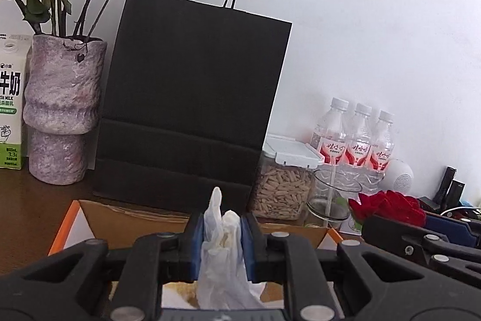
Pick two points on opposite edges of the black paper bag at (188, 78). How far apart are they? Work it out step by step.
Real size ≈ 24.9 cm
Opposite edges: (111, 61), (273, 98)
Size in pixels = √((273 − 111)² + (98 − 61)²) = 166 px
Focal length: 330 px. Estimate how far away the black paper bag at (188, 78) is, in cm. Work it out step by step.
Depth = focal length × real size ÷ size in pixels = 330 × 24.9 ÷ 166 = 49.5 cm
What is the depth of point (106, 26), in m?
0.52
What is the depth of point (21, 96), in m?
0.46
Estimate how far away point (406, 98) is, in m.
0.65
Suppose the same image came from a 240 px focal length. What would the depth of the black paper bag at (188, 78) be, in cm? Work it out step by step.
Depth = focal length × real size ÷ size in pixels = 240 × 24.9 ÷ 166 = 36.0 cm
